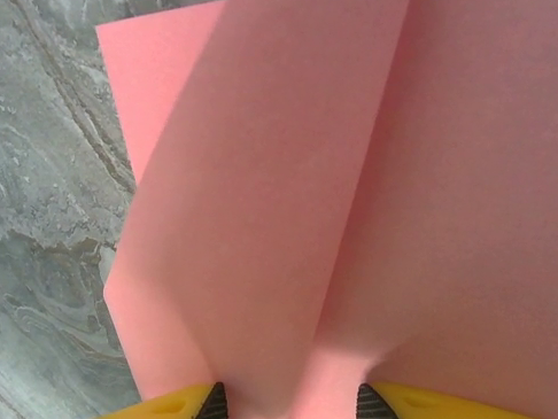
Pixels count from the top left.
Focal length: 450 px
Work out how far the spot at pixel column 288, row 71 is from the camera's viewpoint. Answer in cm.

Approximately 7.6 cm.

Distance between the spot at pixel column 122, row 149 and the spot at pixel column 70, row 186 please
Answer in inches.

Roughly 1.3 in in a straight line.

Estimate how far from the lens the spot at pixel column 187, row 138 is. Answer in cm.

Roughly 9.5 cm from the viewpoint.

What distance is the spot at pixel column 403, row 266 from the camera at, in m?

About 0.076 m from the camera.

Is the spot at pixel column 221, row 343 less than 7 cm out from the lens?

no

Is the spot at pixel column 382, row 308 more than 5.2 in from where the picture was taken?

no

